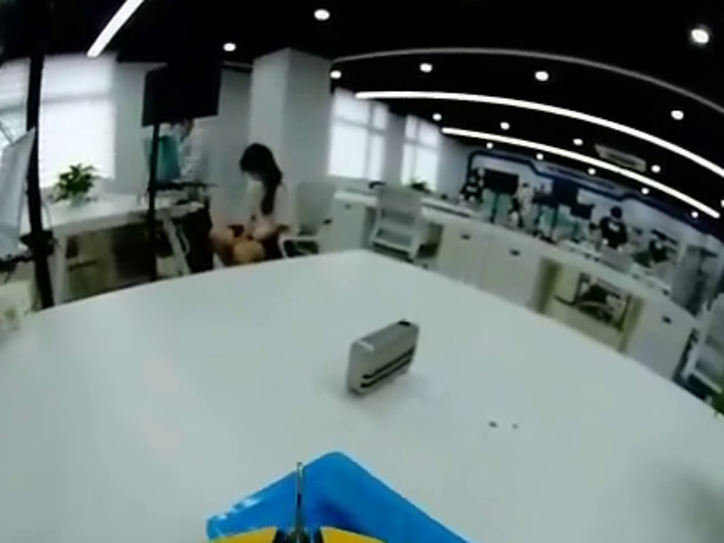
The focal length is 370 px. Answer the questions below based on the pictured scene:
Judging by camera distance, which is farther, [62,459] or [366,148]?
[366,148]

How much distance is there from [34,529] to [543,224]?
18.937 feet

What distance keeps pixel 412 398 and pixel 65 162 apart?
14.509 ft

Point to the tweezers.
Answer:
(299, 499)

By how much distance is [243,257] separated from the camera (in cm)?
212.3

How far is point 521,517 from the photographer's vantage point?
0.271 metres

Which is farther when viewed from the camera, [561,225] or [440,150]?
[440,150]

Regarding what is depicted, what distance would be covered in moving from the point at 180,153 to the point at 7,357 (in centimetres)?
148.6

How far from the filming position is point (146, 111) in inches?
65.12

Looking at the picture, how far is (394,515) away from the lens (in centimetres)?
22.2

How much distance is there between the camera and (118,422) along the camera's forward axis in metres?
0.299

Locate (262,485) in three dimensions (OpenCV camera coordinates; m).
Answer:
(-0.081, 0.180, 0.269)

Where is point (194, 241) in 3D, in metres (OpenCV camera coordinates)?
(-1.118, -0.237, 2.345)

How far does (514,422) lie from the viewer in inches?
16.62

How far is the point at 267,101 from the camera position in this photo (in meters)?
3.959

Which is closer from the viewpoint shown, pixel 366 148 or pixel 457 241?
pixel 457 241

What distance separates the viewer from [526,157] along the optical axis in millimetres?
5926

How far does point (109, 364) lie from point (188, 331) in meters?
0.143
